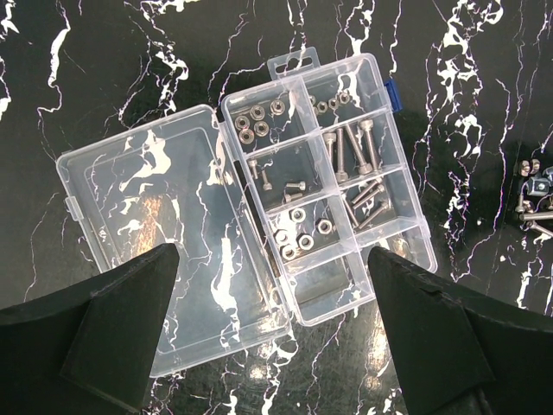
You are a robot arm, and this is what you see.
Work out how far the gripper fingertips are from the lid.
A. 90 millimetres
B. 178 millimetres
C. 351 millimetres

B

What is the depth gap between the gripper fingertips and the small screw at (268,186), along the approach direction only?
A. 130 millimetres
B. 89 millimetres

A

left/right distance from the fingertips to the small screw at (268,186)
Roughly is fine.

Left 7 millimetres.

